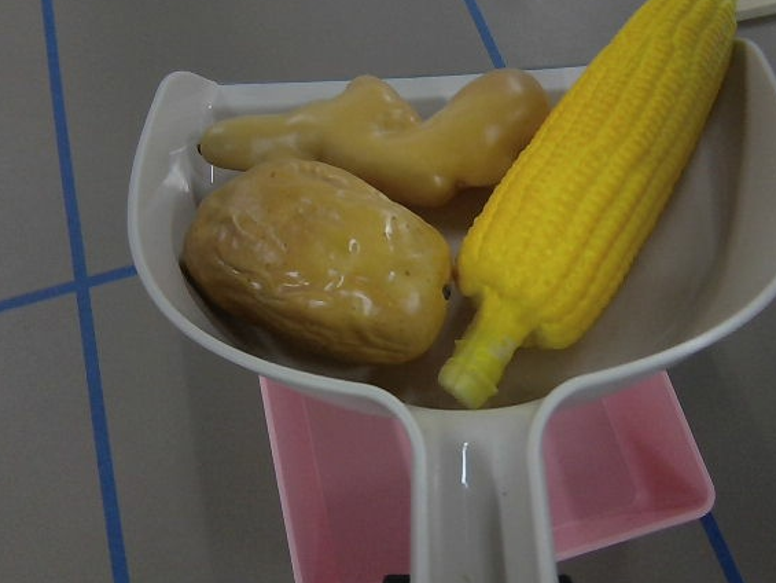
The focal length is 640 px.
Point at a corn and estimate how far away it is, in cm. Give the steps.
Location: (552, 244)
Edge pixels: (530, 143), (655, 222)
Size in pixels = sqrt((655 - 530)^2 + (222 - 143)^2) = 148 px
Real size: about 4.6 cm
Depth = focal length * real size / size in pixels = 640 * 4.6 / 148 = 19.9 cm
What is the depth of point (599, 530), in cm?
42.0
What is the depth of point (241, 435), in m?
0.472
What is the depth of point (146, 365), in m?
0.490
